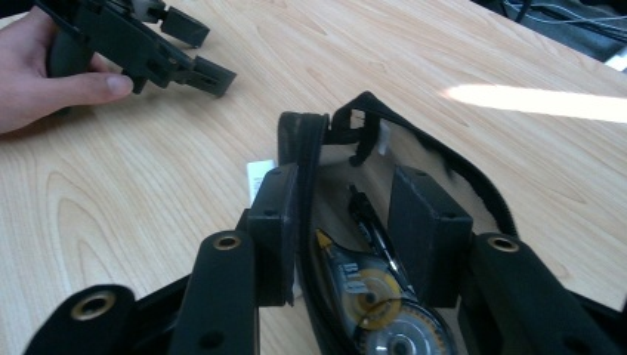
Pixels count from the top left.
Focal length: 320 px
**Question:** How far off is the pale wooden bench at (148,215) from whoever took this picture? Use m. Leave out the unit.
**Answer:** 0.213

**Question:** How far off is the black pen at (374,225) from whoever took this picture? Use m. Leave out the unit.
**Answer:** 0.188

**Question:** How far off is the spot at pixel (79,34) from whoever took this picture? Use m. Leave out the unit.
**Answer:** 0.204

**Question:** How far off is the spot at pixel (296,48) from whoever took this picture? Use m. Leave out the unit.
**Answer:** 0.329

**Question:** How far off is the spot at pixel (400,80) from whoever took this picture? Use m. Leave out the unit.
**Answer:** 0.302

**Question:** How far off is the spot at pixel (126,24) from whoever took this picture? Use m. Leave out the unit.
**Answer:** 0.206

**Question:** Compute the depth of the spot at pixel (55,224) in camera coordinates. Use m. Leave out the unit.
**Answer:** 0.207

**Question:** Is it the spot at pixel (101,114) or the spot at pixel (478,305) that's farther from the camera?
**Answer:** spot at pixel (101,114)

